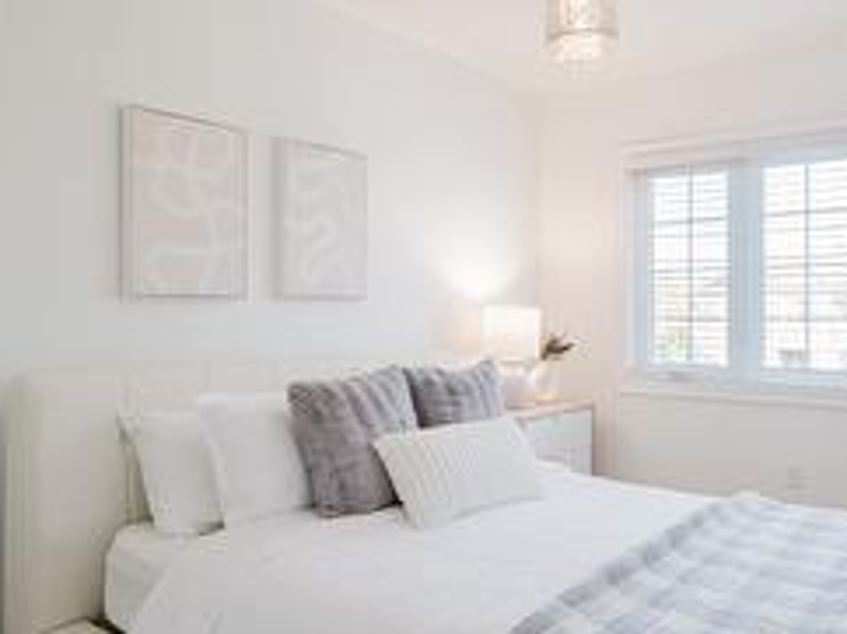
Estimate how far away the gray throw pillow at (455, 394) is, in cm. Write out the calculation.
Endpoints: (410, 398), (503, 386)
Physical span ≈ 33.4 cm
Span in pixels = √((503 - 410)² + (398 - 386)²) = 94 px
Focal length ≈ 780 px
Distance from the camera = focal length · physical span / span in pixels = 780 · 33.4 / 94 = 277.1 cm
